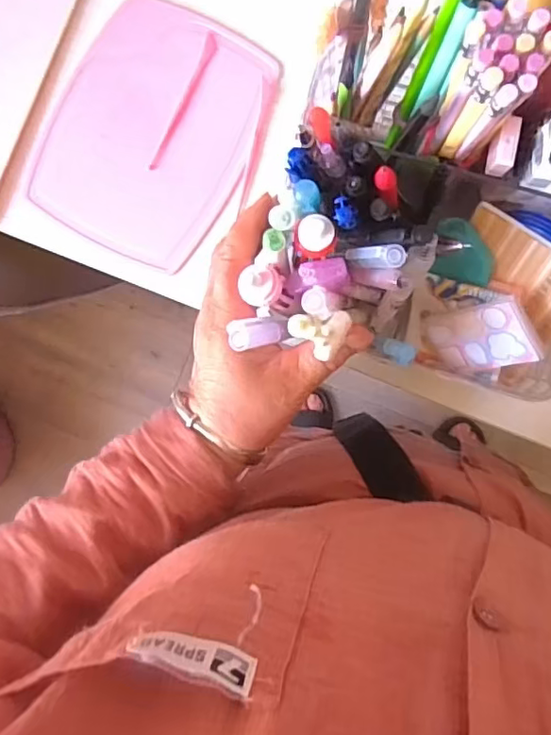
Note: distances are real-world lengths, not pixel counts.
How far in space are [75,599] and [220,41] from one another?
1.176 feet

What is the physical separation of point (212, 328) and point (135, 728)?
0.173 m

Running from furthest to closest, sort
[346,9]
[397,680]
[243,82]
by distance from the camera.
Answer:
1. [243,82]
2. [346,9]
3. [397,680]

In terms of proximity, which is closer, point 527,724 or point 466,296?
point 527,724

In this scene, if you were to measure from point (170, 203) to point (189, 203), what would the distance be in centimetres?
1.4

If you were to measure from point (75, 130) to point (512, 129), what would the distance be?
0.297 metres

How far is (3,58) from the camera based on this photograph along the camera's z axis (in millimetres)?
440

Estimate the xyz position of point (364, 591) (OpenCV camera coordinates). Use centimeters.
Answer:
(3.5, 8.5, 23.2)

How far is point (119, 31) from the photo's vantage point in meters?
0.400

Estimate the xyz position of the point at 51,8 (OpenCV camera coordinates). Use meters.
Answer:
(-0.177, -0.285, 0.446)

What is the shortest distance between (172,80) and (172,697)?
37.1 cm

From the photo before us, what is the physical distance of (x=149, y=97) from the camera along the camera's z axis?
400 millimetres

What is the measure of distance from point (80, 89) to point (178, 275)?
0.151m

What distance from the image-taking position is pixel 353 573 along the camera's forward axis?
240mm

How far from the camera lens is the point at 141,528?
0.969ft

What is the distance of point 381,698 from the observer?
195mm

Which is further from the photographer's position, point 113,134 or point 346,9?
point 113,134

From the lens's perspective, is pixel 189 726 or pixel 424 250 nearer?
pixel 189 726

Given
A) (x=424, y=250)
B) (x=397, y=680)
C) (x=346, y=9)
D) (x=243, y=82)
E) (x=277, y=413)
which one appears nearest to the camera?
(x=397, y=680)

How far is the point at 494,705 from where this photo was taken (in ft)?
0.653

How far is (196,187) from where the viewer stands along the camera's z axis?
1.316 feet

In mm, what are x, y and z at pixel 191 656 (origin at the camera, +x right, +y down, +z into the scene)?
(-25, 86, 186)

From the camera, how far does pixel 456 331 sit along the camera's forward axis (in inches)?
13.39
